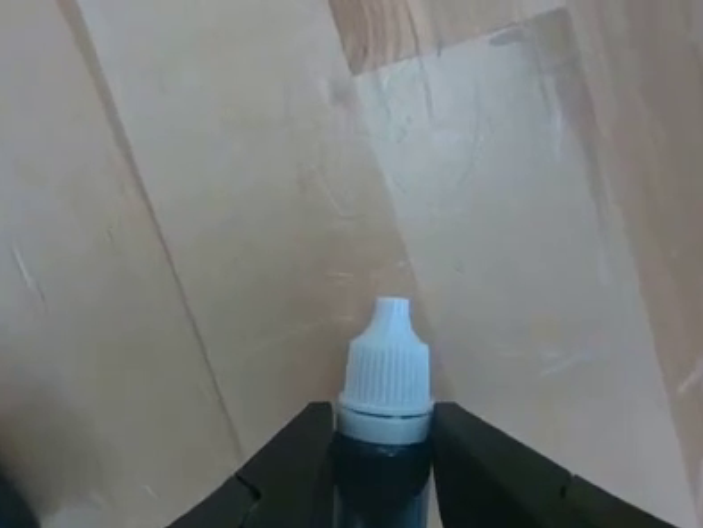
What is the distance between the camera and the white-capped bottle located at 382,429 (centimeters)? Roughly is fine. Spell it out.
Ten centimetres.
